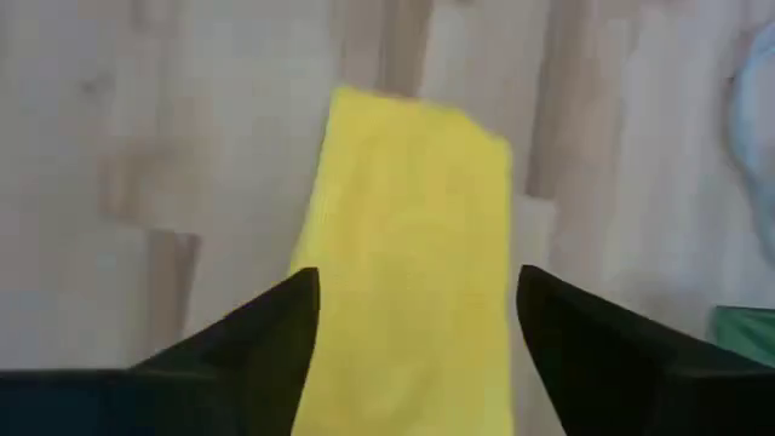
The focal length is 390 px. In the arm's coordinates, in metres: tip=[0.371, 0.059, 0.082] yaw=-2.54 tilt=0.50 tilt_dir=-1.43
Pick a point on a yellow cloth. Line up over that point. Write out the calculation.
Yellow cloth: at (405, 241)
Going straight down, the gripper lands at: (365, 270)
Error right in the picture ≈ 0.020 m
Error up in the picture ≈ 0.014 m
Picture right, in the arm's axes = (cos(yaw), sin(yaw)) = (cos(-2.54), sin(-2.54)) = (-0.824, -0.566)
Picture up, in the arm's axes = (-sin(yaw), cos(yaw)) = (0.566, -0.824)
Move = error right · picture right + error up · picture up = 0.020 · (-0.824, -0.566) + 0.014 · (0.566, -0.824) = (-0.009, -0.023) m
Target = tip + move = (0.371, 0.059) + (-0.009, -0.023) = (0.362, 0.036) m
Distance to move = √((-0.009)² + (-0.023)²) = 0.025 m
Lined up before the move (within 0.02 m)? 0.025 ≥ 0.02, so no
